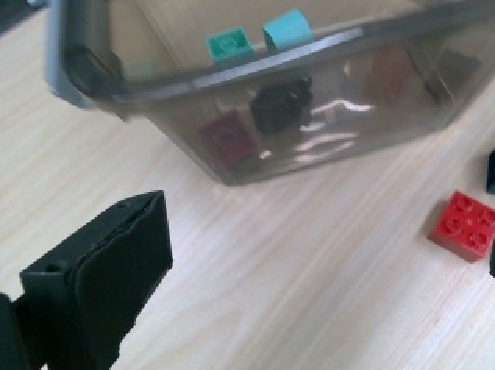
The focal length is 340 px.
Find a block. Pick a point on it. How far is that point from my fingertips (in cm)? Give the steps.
Where the fingertips would meet: at (328, 209), depth ≈ 11.4 cm
Block: at (464, 230), depth ≈ 20.4 cm
Ahead = object depth − fingertip depth = 20.4 − 11.4 = 9.0 cm
Right of the fingertips ≈ 9.0 cm
Down from the fingertips ≈ 1.8 cm
Distance = √(ahead² + right² + down²) = √(9.0² + 9.0² + 1.8²) = 12.9 cm
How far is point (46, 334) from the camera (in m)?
0.057
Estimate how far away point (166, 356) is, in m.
0.206
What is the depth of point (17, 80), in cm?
30.7
